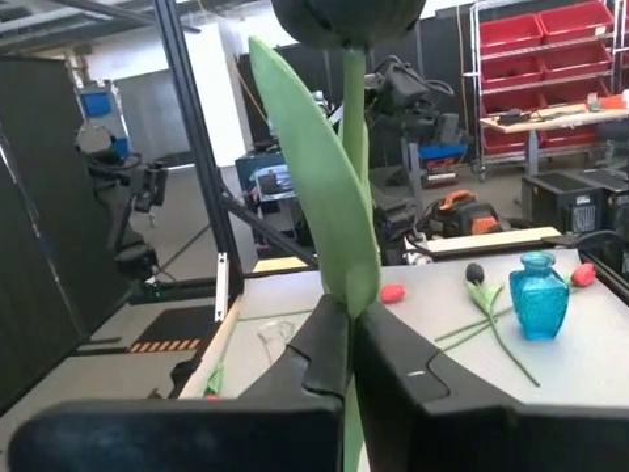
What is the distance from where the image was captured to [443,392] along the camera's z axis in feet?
0.196

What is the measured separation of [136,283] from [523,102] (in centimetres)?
401.9

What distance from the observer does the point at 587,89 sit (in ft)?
12.464

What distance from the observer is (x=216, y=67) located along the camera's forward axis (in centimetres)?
476.3

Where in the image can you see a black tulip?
(343,20)

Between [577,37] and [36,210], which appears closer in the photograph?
[36,210]

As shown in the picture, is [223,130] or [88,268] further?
[223,130]

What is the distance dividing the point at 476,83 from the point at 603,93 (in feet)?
3.616

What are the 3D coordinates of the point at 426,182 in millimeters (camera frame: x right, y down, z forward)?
(1105, -522, 4184)

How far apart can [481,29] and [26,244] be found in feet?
13.208

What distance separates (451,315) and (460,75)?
3915mm

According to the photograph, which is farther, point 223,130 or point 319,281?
point 223,130

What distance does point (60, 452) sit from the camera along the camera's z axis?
3.5 centimetres

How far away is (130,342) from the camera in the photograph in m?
2.532

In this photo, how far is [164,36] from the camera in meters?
0.794

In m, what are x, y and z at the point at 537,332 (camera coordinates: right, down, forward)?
(0.333, 0.144, 0.629)

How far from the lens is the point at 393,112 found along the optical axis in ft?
2.564

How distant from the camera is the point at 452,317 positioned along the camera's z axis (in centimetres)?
72.7
